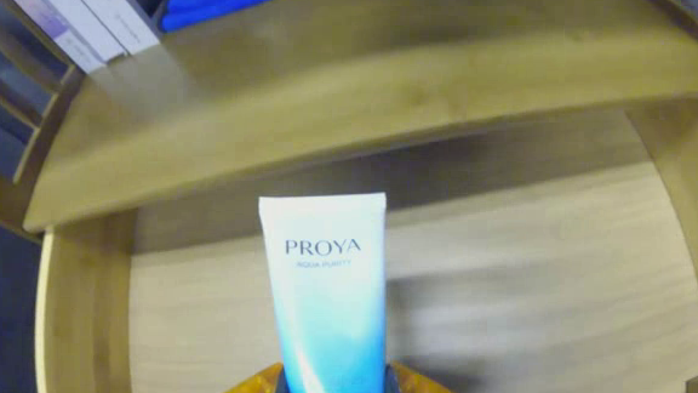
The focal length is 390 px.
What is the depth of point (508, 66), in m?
0.186
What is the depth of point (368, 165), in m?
0.312
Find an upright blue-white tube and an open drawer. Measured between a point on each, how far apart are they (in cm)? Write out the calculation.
Upright blue-white tube: at (325, 331), depth ≈ 11.4 cm
Open drawer: at (502, 307), depth ≈ 24.1 cm
Offset across the image ≈ 11.6 cm
Depth offset = 24.1 − 11.4 = 12.7 cm
Straight-line distance = √(offset across the image² + depth offset²) = √(11.6² + 12.7²) = 17.2 cm
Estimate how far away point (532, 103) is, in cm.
17.1
